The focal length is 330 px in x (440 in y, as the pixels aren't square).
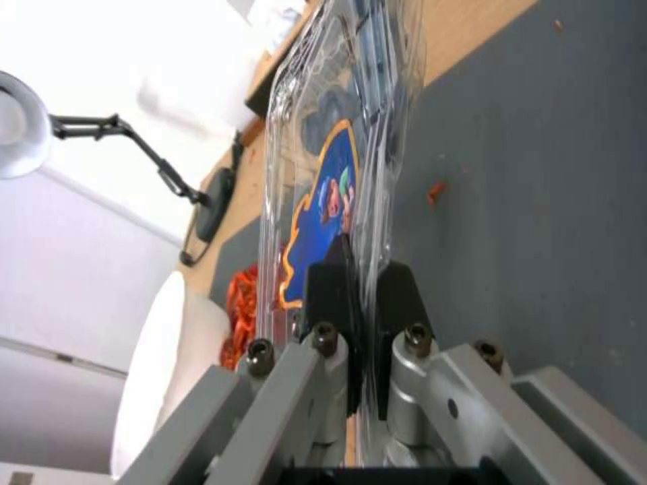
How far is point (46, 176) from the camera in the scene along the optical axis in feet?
3.47

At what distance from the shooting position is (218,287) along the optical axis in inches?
25.02

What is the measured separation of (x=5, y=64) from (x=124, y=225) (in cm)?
52.3

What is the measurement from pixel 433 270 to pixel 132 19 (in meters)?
0.68

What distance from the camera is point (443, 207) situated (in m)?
0.28

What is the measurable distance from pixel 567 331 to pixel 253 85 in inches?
22.90

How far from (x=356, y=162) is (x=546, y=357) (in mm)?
148

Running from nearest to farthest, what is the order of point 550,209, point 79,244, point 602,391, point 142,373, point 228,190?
point 602,391
point 550,209
point 142,373
point 228,190
point 79,244

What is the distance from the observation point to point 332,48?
14.9cm

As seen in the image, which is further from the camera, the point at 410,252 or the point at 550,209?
the point at 410,252

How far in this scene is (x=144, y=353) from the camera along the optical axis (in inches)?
22.19

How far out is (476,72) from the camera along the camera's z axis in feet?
0.98

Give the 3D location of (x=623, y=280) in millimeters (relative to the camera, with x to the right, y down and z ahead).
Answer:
(158, 14, 173)

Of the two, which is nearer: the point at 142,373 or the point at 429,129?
the point at 429,129

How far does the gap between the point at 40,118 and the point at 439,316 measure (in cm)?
58.7

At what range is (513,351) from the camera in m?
0.20

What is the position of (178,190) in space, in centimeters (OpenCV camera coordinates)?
(-34.6, -9.5, 76.6)

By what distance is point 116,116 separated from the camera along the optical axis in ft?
2.34

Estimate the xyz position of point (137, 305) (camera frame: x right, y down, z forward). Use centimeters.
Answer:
(-73.9, 18.0, 127.2)

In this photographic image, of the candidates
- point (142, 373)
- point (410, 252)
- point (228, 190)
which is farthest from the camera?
point (228, 190)

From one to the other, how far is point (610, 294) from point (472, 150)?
131mm

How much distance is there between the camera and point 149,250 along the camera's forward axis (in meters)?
1.26

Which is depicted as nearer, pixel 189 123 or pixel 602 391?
pixel 602 391
